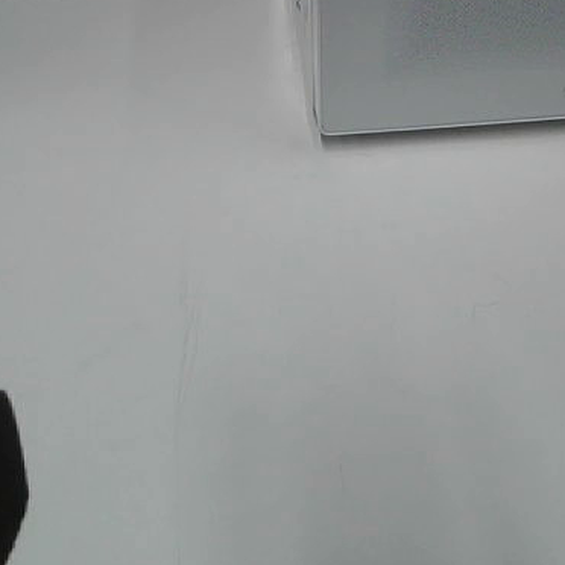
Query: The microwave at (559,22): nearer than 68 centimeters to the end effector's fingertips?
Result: Yes
